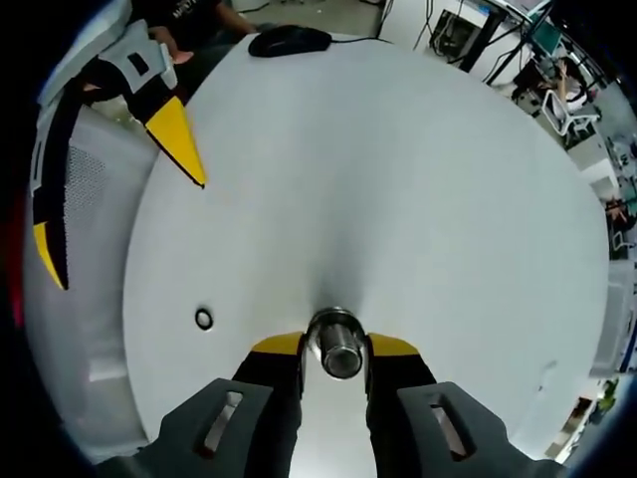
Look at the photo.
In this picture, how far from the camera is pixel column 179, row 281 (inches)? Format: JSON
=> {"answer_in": 5.7}
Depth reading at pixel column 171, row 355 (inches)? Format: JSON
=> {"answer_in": 5.2}
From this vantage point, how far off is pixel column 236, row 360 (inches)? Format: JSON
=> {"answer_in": 5.3}
